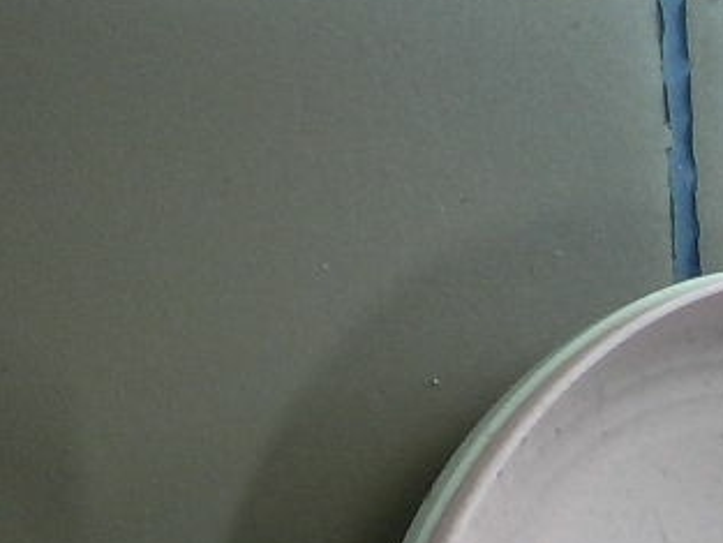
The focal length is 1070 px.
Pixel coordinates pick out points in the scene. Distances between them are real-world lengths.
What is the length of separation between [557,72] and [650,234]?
49mm

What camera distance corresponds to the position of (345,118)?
0.245 metres

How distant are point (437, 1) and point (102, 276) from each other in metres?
0.103

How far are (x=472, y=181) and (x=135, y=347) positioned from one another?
0.299 ft

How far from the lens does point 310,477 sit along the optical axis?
239 millimetres

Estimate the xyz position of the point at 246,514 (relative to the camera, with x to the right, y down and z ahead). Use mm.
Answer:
(-25, 53, 232)

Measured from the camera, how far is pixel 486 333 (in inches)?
10.26

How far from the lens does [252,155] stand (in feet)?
0.771

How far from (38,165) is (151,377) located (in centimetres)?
4.9

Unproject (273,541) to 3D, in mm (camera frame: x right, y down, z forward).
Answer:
(-19, 60, 234)

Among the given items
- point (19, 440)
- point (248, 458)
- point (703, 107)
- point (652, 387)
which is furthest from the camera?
point (703, 107)

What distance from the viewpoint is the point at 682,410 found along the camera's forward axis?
26.9 centimetres

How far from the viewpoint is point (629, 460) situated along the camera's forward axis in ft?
0.868

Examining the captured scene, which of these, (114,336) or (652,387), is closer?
(114,336)

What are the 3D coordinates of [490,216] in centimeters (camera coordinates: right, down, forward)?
(3.1, -1.3, 26.2)

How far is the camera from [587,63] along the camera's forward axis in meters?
0.276

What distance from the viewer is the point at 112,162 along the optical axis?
22.1cm

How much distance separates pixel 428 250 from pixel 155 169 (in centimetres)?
6.8

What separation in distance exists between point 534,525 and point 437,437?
31 mm

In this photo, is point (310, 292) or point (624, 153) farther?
point (624, 153)

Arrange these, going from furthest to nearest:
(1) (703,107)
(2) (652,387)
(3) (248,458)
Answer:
(1) (703,107) → (2) (652,387) → (3) (248,458)

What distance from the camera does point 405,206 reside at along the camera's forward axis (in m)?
0.252
